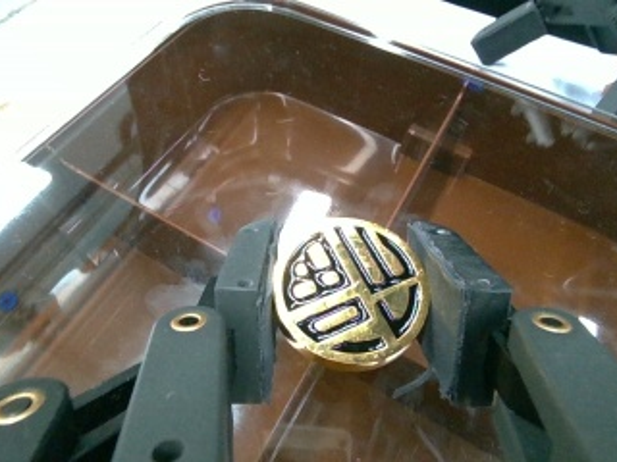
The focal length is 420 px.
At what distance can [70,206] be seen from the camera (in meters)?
0.18

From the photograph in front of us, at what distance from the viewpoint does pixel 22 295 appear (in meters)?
0.18

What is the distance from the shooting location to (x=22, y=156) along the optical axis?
0.16 metres

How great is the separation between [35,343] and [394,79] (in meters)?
0.20

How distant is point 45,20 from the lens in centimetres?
30.1

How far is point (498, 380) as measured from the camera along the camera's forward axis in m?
0.07

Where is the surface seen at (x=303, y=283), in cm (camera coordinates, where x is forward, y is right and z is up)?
(9.2, -0.1, -1.2)

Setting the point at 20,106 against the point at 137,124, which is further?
the point at 20,106

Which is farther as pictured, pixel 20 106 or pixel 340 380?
pixel 20 106

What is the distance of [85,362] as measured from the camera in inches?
6.73

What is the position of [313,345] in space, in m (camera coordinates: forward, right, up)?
(0.085, 0.001, -0.023)

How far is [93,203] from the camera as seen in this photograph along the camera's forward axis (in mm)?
184

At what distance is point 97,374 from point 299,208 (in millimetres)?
117

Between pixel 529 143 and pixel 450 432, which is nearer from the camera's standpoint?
pixel 450 432

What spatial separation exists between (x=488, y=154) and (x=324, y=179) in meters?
0.09

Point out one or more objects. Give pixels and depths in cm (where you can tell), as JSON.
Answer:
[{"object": "round gold-and-black knob", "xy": [348, 289], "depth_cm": 9.0}, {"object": "clear brown lid", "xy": [187, 174]}]

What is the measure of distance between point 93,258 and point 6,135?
115 millimetres

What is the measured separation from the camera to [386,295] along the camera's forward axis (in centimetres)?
8.9
